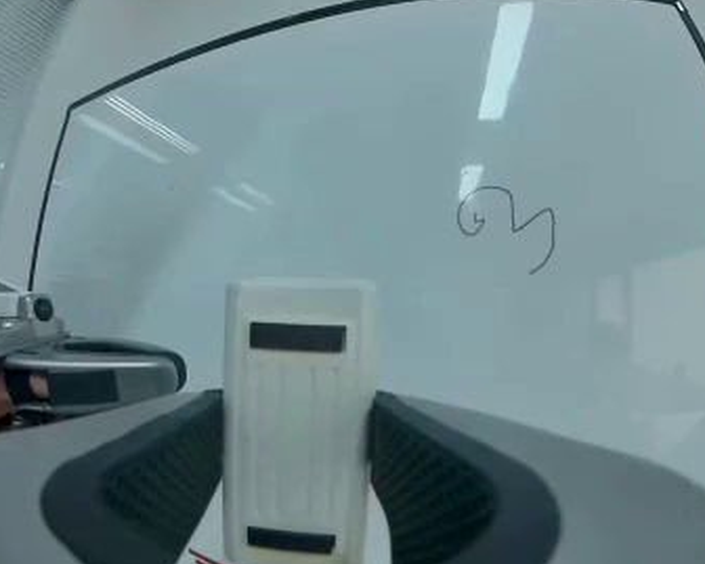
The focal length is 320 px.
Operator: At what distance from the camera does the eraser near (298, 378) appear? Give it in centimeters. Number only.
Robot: 10
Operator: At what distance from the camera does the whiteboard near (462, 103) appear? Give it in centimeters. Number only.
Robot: 33
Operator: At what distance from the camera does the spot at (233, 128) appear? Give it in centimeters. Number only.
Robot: 40
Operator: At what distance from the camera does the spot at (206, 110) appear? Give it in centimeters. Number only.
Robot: 41
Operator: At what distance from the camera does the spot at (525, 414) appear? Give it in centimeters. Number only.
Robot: 30
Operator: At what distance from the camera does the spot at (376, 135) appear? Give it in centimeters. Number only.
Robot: 35
